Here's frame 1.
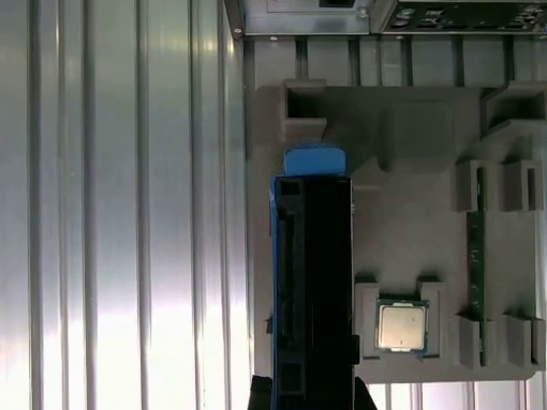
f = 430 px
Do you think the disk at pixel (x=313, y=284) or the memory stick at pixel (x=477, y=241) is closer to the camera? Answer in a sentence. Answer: That's the disk.
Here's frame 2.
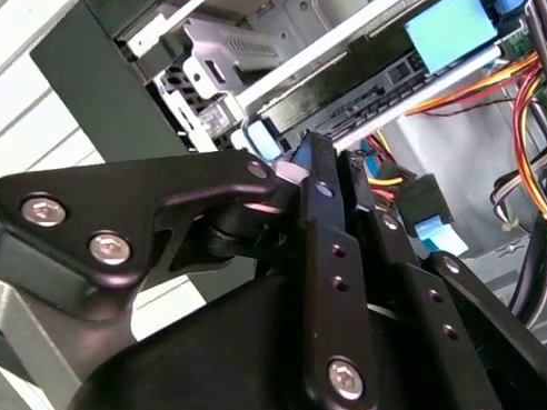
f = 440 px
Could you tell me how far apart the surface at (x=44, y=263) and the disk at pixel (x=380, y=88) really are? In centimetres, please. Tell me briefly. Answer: roughly 14.1 cm
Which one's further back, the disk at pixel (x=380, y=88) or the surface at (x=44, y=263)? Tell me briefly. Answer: Probably the disk at pixel (x=380, y=88).
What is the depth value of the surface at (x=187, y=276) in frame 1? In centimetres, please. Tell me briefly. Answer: Roughly 31.2 cm from the viewpoint.
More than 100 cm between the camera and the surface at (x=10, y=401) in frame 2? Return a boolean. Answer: True
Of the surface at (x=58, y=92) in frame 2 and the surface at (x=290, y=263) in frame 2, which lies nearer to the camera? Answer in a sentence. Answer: The surface at (x=290, y=263) in frame 2 is the nearer one.
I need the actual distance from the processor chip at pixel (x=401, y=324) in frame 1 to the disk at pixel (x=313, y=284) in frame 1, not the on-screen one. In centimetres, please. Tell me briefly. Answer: roughly 19.1 cm
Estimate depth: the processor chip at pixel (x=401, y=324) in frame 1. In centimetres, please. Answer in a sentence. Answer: The depth is 28.9 cm.
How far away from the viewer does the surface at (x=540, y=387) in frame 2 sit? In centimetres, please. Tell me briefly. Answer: Estimated at 8.4 cm.
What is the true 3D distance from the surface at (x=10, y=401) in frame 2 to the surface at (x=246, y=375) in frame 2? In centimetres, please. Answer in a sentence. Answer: My estimate is 224.9 cm.
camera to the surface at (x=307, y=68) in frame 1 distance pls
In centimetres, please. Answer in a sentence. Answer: It's 32.2 cm away.
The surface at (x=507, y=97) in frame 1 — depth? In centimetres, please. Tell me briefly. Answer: 29.1 cm or so.
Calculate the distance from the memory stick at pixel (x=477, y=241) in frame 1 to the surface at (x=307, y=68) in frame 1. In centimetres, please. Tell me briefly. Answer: Around 17.7 cm, point to point.
